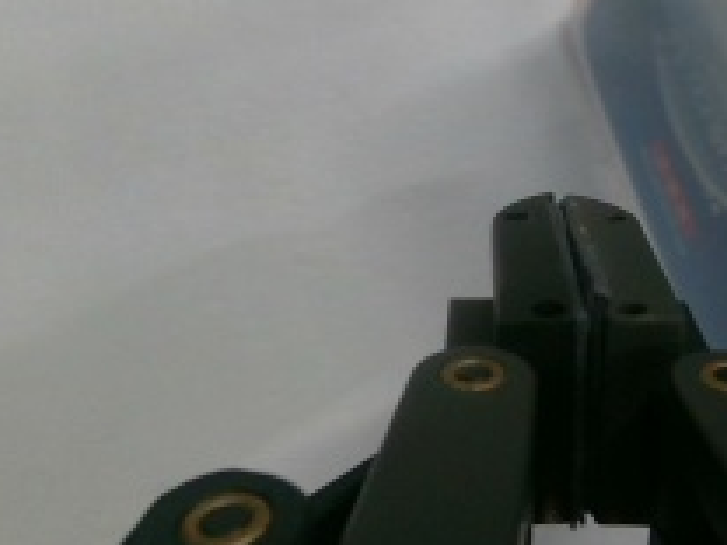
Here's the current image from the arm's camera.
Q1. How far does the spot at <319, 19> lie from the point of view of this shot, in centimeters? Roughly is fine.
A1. 15

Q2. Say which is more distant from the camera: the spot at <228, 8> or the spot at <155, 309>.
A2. spot at <228, 8>

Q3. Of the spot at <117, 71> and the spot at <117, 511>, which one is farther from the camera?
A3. spot at <117, 71>

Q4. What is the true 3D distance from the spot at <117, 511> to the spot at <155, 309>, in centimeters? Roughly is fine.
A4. 3

